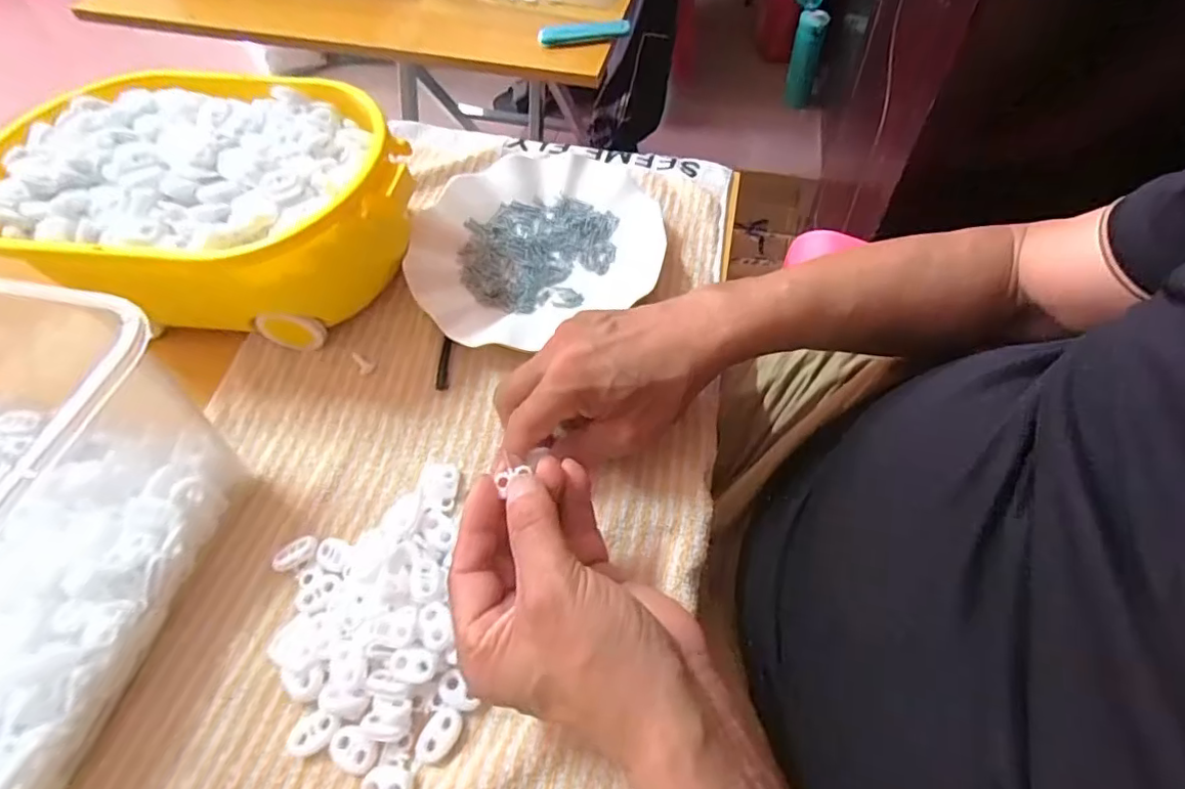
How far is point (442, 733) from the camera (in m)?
0.274
